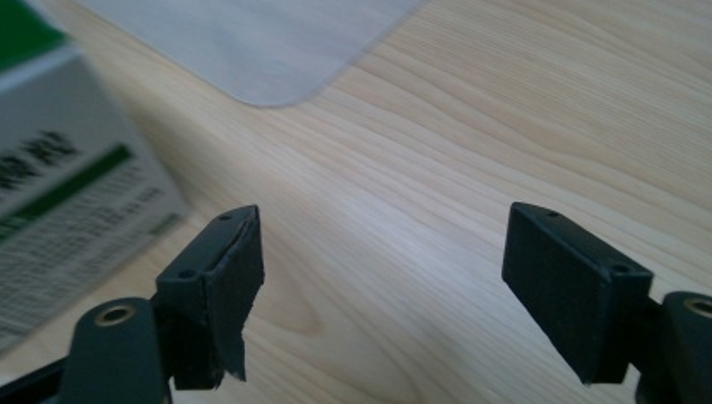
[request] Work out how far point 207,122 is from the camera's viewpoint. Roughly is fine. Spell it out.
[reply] Seventeen centimetres
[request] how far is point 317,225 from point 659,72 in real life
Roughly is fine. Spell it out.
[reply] Twenty centimetres
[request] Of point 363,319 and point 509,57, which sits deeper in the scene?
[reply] Point 509,57
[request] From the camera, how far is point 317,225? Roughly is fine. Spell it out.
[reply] Fourteen centimetres
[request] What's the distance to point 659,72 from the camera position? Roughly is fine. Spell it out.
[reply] Twenty centimetres
